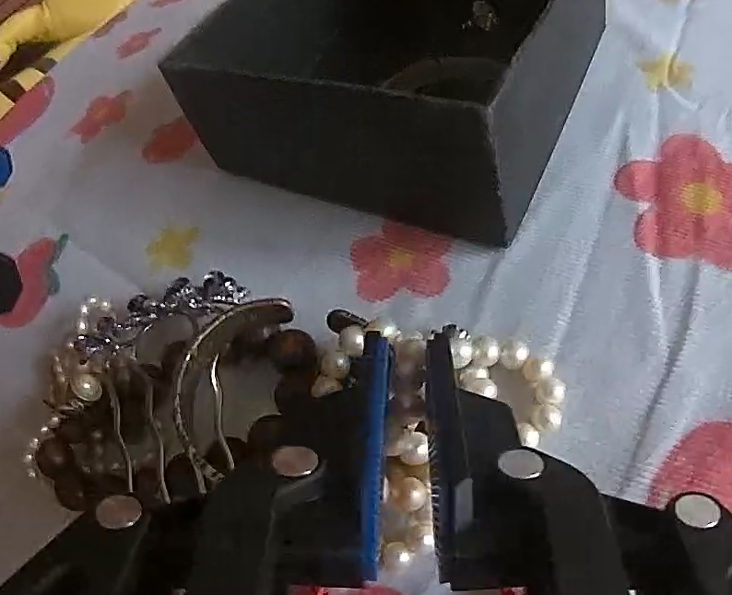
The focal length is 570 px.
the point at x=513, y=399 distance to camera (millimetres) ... 136
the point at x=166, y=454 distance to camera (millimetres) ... 153
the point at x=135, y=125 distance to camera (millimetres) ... 274
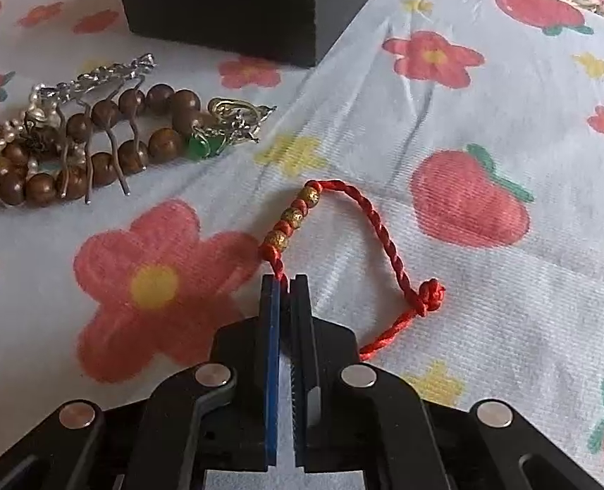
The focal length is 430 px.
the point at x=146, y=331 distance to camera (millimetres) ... 128
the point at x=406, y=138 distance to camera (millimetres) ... 175
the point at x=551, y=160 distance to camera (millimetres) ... 167
